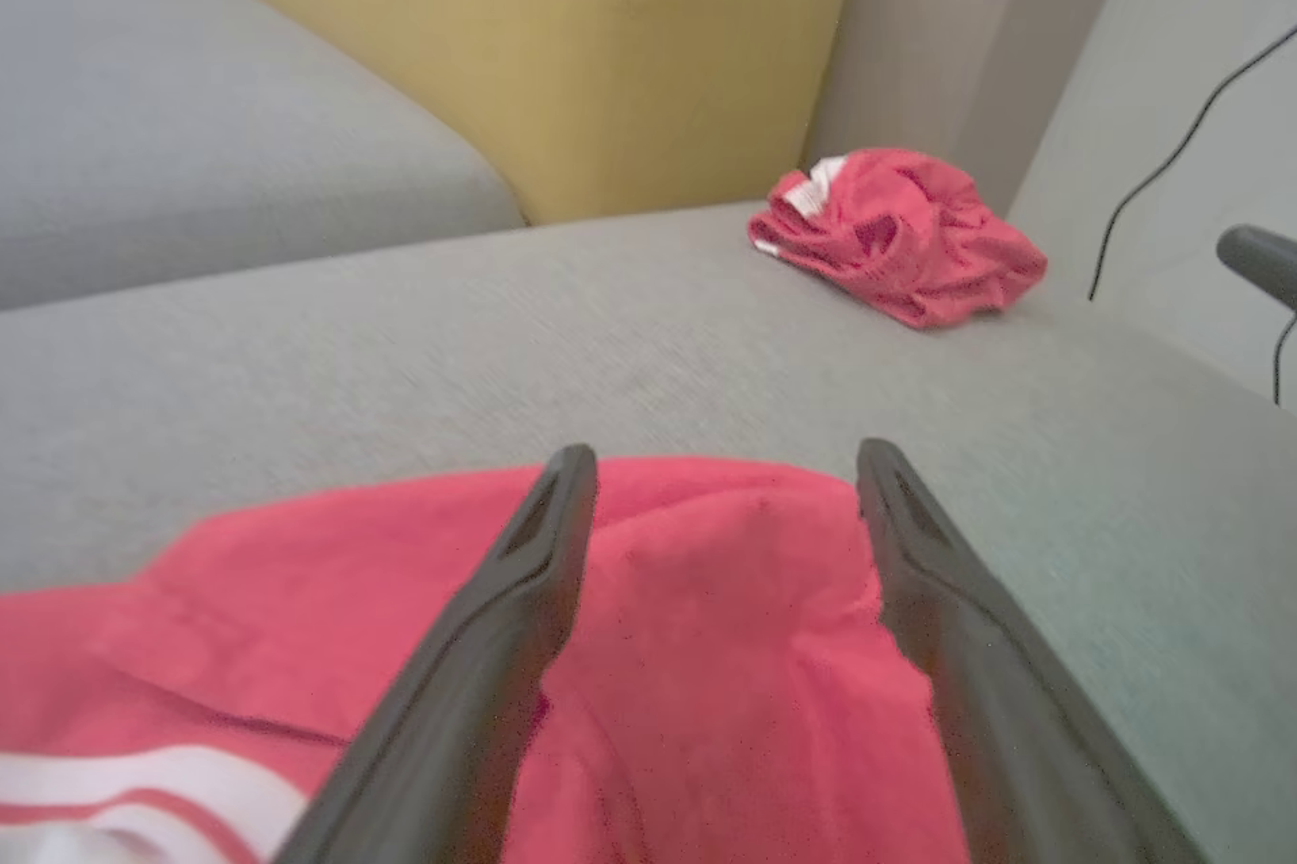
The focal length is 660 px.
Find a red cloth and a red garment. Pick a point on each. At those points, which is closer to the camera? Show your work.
Red cloth: pixel (888, 225), depth: about 40.3 cm
Red garment: pixel (142, 706), depth: about 12.2 cm
Compare the depths: 12.2 < 40.3
Closer to the camera: red garment
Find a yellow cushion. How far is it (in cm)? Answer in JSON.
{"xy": [599, 22], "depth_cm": 53.8}
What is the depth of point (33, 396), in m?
0.219
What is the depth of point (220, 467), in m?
0.207
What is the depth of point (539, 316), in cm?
31.8
